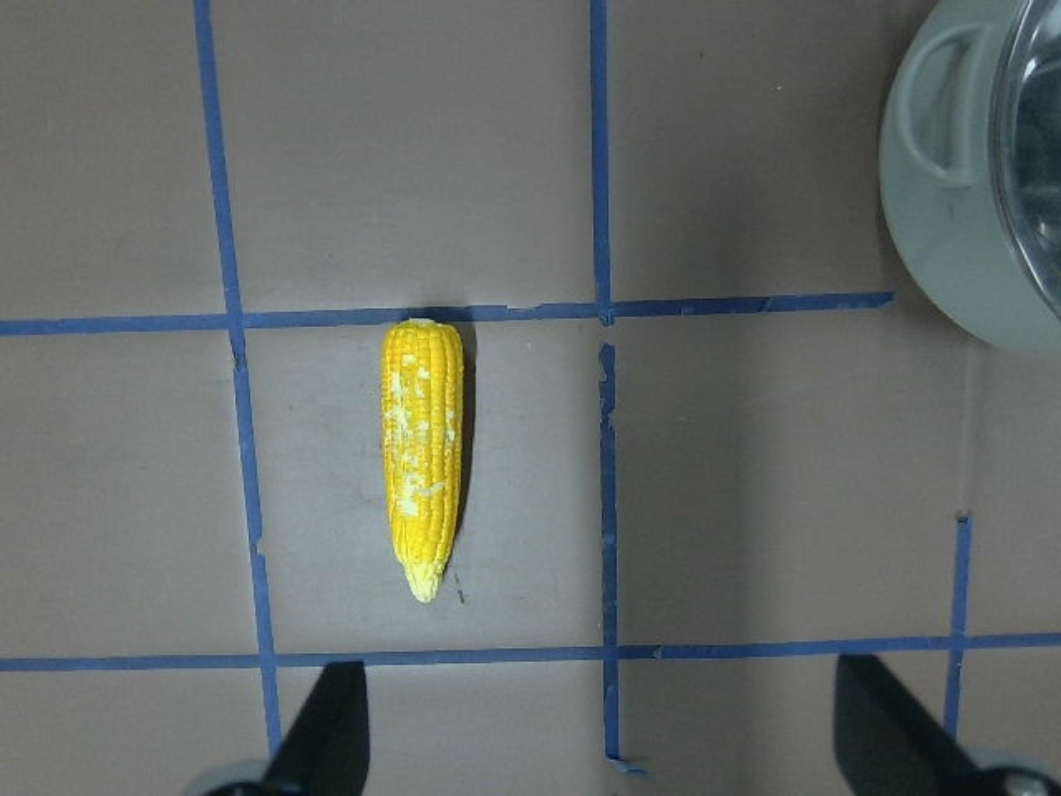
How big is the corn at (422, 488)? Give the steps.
Physical span ≈ 18.2 cm
Edge pixels: (422, 320), (422, 601)
Span in pixels = 601 − 320 = 281 px
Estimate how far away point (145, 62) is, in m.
0.47
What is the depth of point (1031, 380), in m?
0.50
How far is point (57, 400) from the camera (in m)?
0.51
